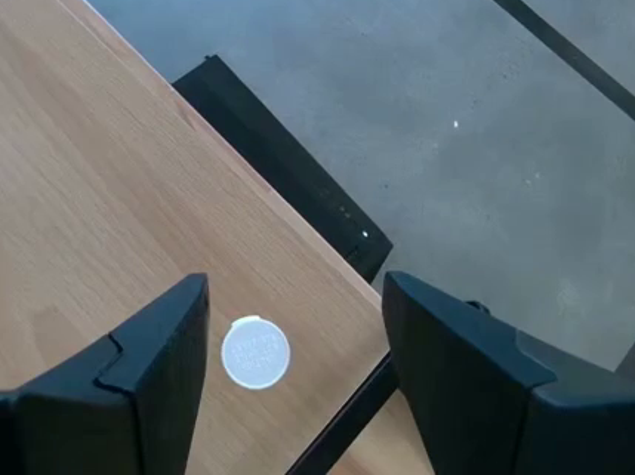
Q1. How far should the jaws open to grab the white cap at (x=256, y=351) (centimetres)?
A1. Close to 3.4 cm.

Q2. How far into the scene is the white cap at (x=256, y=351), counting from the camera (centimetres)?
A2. I'd say 24.4 cm.

